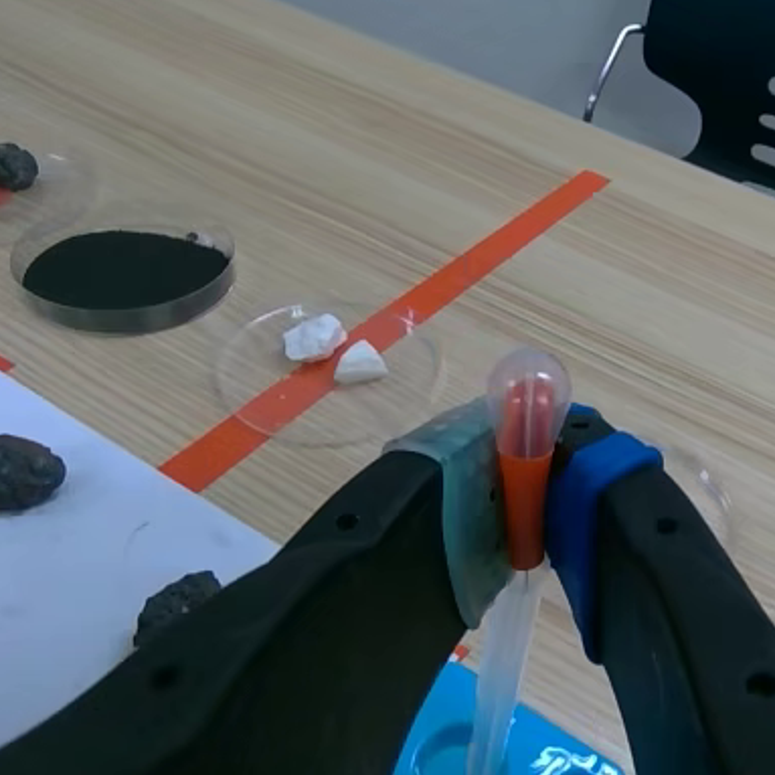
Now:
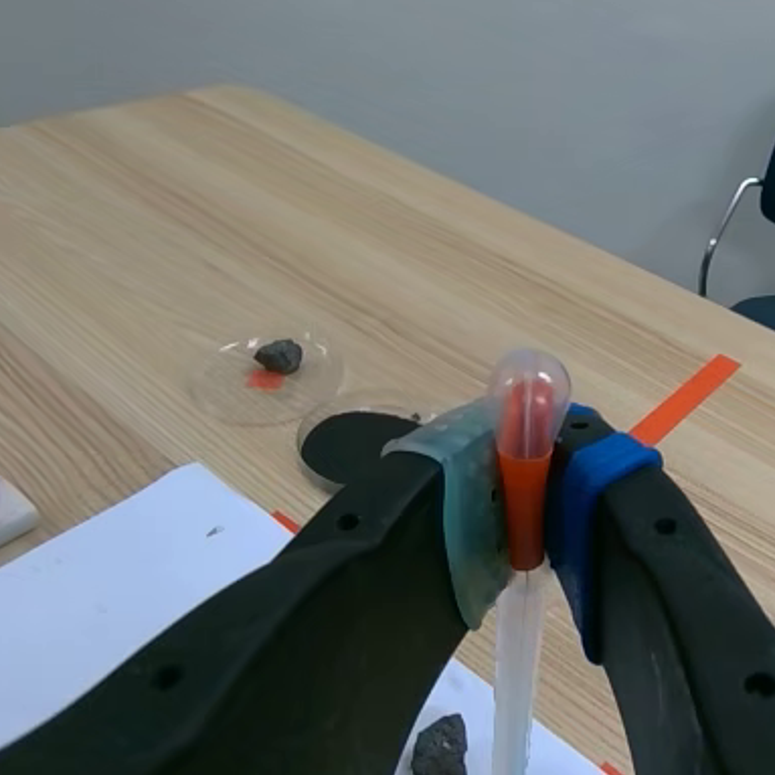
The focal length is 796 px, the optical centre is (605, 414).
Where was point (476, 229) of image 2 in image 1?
[290, 43]
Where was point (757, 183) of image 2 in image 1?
[639, 29]
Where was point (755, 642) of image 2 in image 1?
on the gripper
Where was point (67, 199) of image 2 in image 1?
out of view
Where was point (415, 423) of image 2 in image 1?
[191, 243]
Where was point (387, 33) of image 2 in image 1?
out of view
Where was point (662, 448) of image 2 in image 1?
[512, 265]
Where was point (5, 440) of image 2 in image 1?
out of view
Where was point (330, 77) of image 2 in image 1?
out of view
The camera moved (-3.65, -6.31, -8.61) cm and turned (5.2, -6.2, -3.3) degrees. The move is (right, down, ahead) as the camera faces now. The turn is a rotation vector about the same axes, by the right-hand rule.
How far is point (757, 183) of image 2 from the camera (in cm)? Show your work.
In image 1: (639, 29)
Lens distortion: small
Corrected for the turn = (639, 29) rotated by (-5.2, 6.2, 3.3) degrees = (743, 116)
Shift in y = 116 - 183 = -67 px
Pixels from centre = 116 - 414 = -298 px
Depth = (focal length · move down - pixels from centre · move ahead) / shift = (796 · (-6.31) - (-298) · (-8.61)) / (-67) = (-5022.76 - 2565.78) / (-67) = -7588.54 / (-67) = 113.3 cm
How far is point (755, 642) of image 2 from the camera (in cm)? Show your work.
In image 1: it moves with the camera, so can't triangulate
Depth by eye ≈ 7.0 cm
